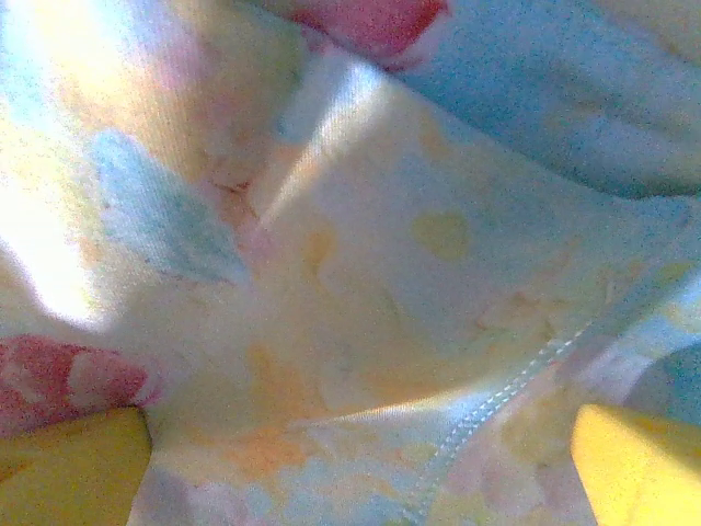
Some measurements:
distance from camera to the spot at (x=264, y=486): 3.8in
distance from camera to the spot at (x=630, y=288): 3.4in
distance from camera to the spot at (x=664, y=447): 2.7in
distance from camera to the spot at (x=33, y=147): 2.8in
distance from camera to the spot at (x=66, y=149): 2.8in
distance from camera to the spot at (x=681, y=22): 2.9in
